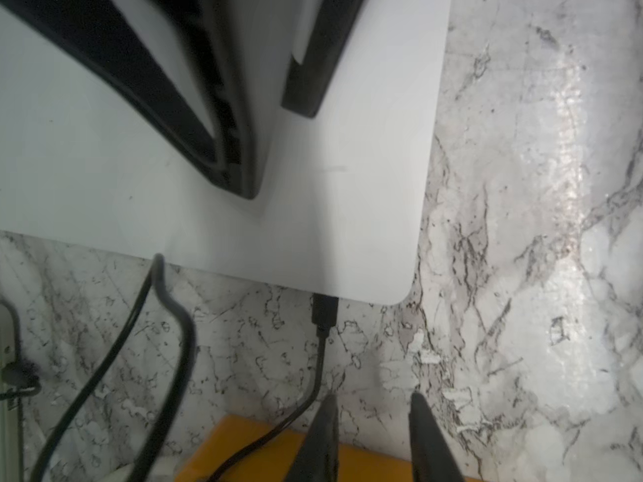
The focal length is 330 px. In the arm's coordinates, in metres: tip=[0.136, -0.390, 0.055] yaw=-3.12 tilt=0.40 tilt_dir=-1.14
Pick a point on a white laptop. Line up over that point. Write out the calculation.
White laptop: pixel (86, 150)
Spot straight below the gripper: (382, 341)
Error right in the picture ≈ -0.119 m
Error up in the picture ≈ 0.074 m
Picture right, in the arm's axes = (cos(yaw), sin(yaw)) = (cos(-3.12), sin(-3.12)) = (-1.000, -0.022)
Picture up, in the arm's axes = (-sin(yaw), cos(yaw)) = (0.022, -1.000)
Move = error right × picture right + error up × picture up = -0.119 × (-1.000, -0.022) + 0.074 × (0.022, -1.000) = (0.121, -0.071) m
Target = tip + move = (0.136, -0.390) + (0.121, -0.071) = (0.257, -0.461) m
Distance to move = √(0.121² + (-0.071)²) = 0.140 m
Lined up already (within 0.02 m)? 0.140 ≥ 0.02, so no
